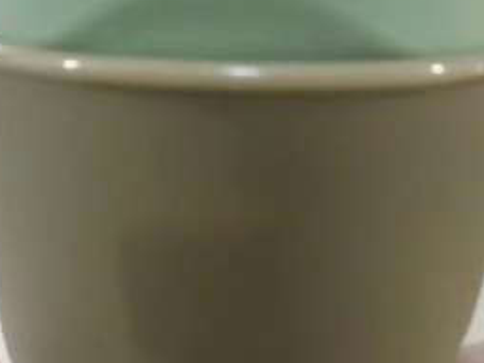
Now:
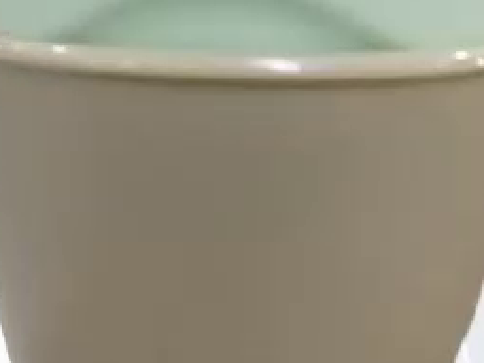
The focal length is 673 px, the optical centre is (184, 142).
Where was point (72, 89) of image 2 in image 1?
moved
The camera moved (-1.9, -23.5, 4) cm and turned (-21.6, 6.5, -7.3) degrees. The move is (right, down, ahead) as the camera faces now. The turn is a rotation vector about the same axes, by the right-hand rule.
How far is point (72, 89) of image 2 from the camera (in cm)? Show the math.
Same point in image 1: it moved, so can't triangulate
Depth by eye ≈ 6.1 cm
